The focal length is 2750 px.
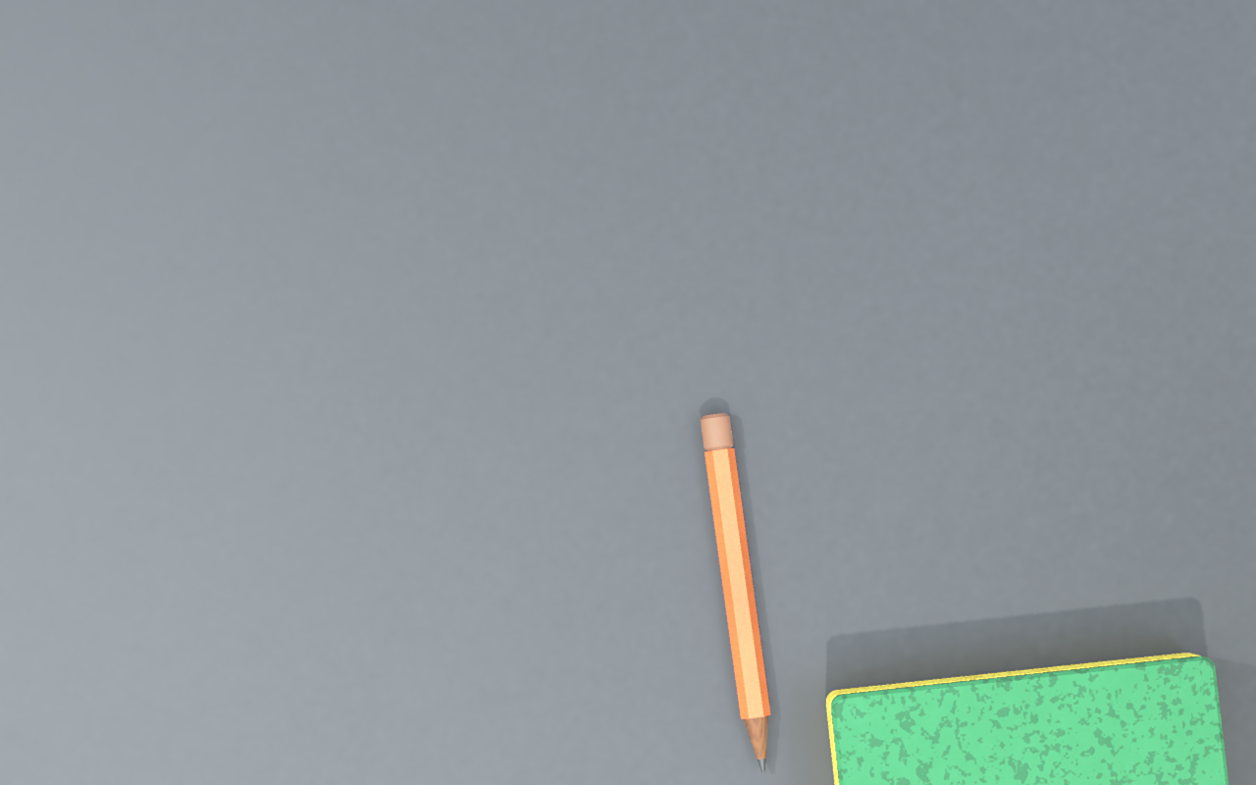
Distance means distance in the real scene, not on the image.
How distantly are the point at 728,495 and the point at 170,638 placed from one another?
6.27 inches

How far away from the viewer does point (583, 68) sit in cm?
76.6

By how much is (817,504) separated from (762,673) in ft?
0.161

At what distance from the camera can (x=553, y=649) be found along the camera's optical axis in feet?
2.489

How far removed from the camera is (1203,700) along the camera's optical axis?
0.734 meters

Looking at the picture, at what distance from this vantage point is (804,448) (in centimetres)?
76.1

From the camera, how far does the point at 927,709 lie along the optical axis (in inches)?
28.88

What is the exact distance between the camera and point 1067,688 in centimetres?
73.4

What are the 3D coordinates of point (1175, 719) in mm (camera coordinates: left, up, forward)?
(-146, -87, 733)

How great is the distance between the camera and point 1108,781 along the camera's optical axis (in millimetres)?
733

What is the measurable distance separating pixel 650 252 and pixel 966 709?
0.153 m

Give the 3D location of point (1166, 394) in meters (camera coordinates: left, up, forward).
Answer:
(-0.149, -0.001, 0.762)

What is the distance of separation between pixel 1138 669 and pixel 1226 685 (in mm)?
38

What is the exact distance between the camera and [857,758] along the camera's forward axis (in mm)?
733

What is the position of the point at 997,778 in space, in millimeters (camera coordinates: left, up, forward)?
(-99, -103, 733)

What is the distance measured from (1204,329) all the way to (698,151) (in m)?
0.149

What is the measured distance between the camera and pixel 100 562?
760 millimetres

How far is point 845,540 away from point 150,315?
0.203 meters
